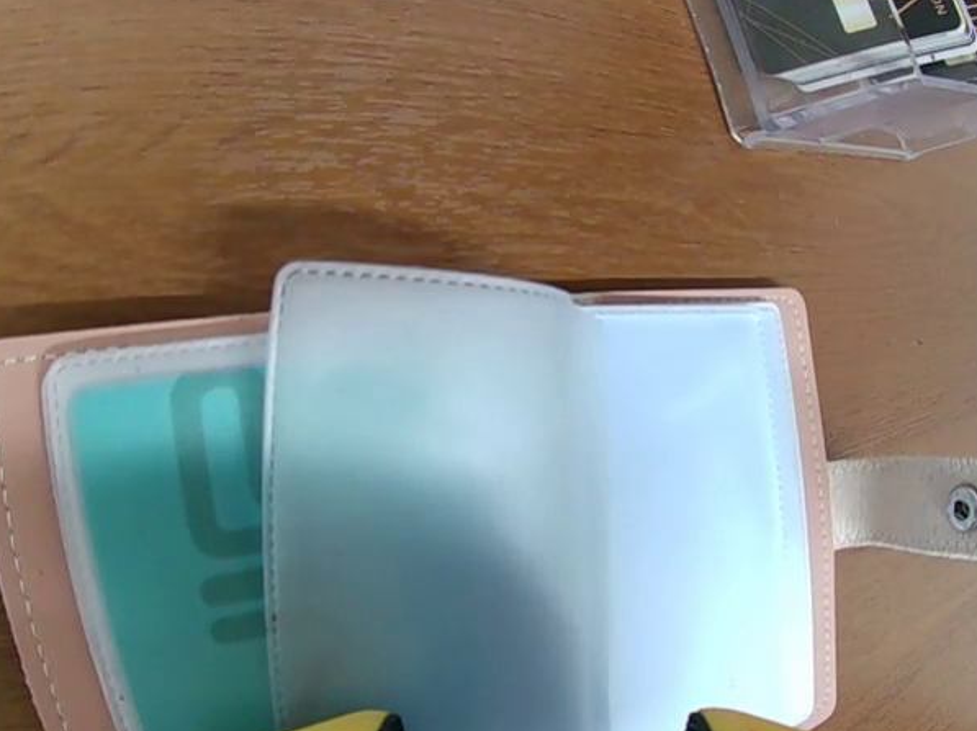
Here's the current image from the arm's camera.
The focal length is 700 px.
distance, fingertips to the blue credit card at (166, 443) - 7.0 centimetres
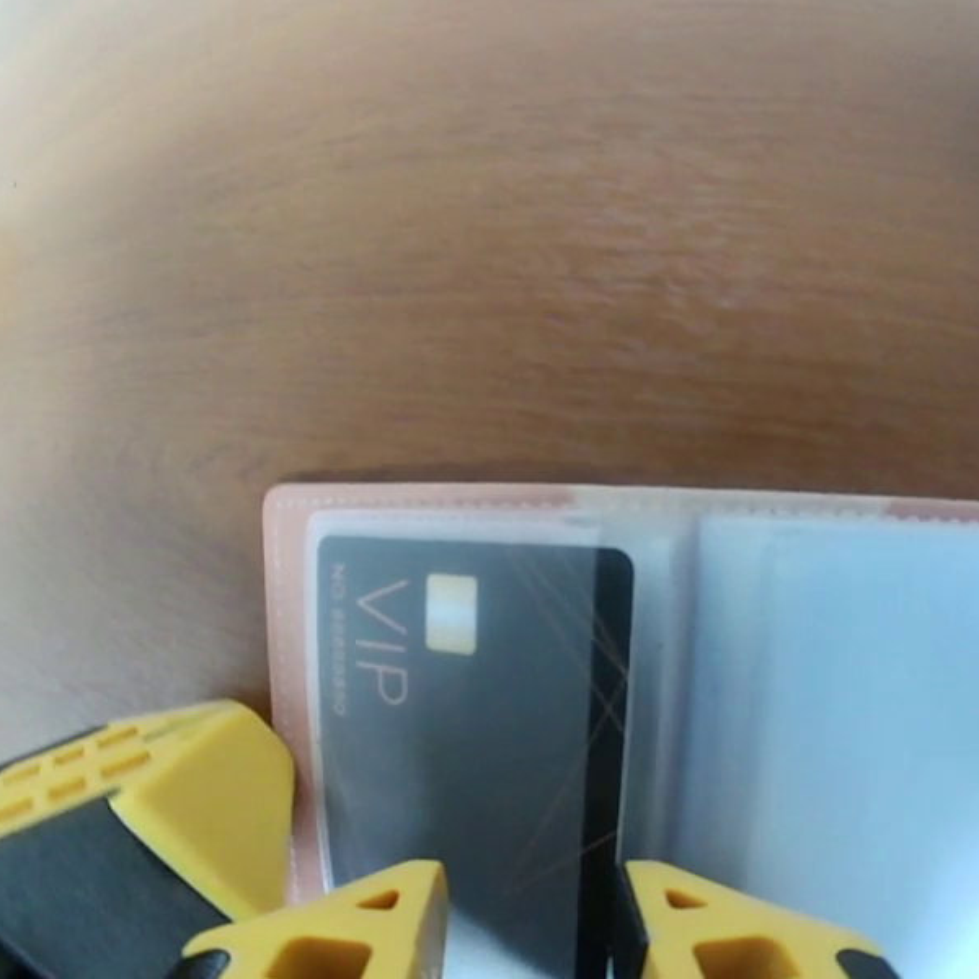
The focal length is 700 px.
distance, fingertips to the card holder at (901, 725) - 5.2 centimetres
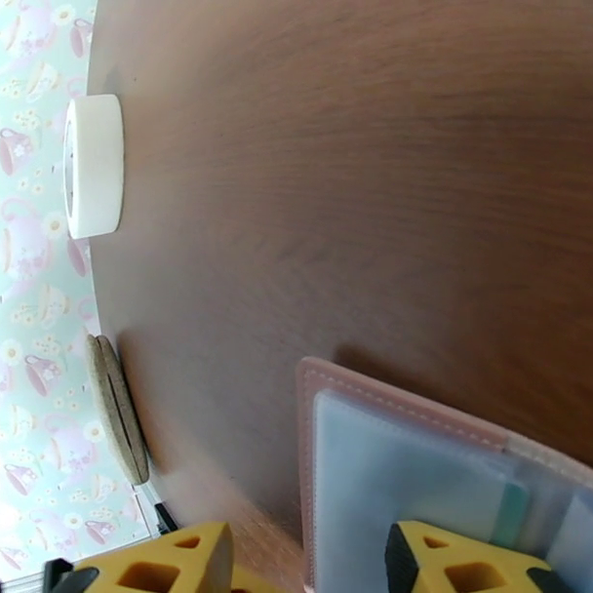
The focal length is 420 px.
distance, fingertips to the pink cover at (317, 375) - 4.3 centimetres
